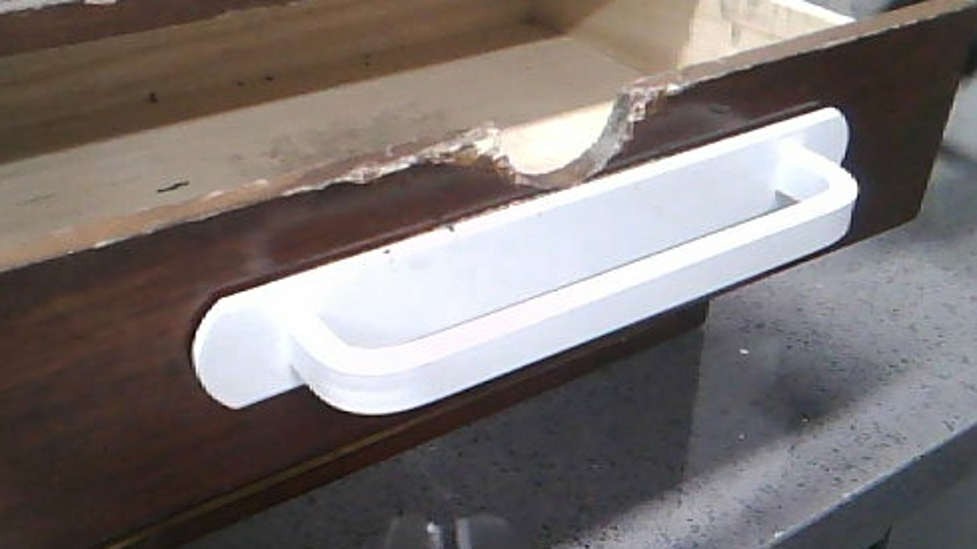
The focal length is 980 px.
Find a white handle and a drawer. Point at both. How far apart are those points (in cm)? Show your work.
White handle: pixel (660, 234), depth ≈ 27.8 cm
Drawer: pixel (42, 198), depth ≈ 36.2 cm
Offset in the image plane ≈ 20.8 cm
Depth offset = 36.2 - 27.8 = 8.4 cm
Distance = sqrt(offset in the image plane^2 + depth offset^2) = sqrt(20.8^2 + 8.4^2) = 22.4 cm
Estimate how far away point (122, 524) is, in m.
0.238
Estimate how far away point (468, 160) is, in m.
0.239
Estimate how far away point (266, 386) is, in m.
0.233
